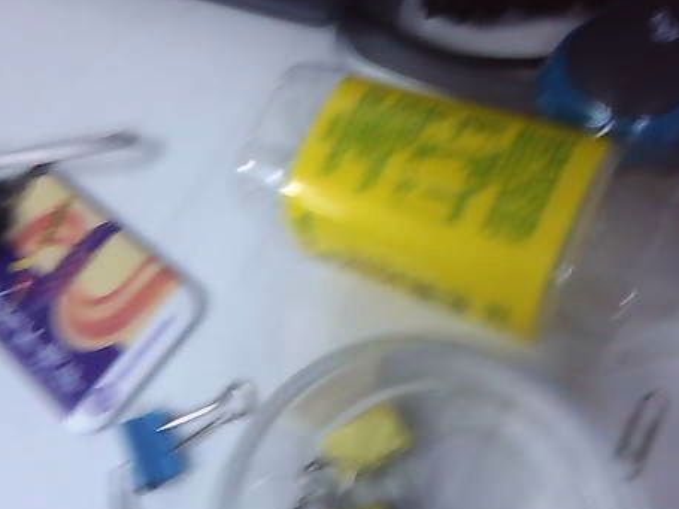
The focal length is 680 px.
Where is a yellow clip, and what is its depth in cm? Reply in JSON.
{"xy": [363, 445], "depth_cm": 22.2}
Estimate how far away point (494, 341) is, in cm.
22.9
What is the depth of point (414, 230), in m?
0.193
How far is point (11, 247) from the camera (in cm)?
29.9
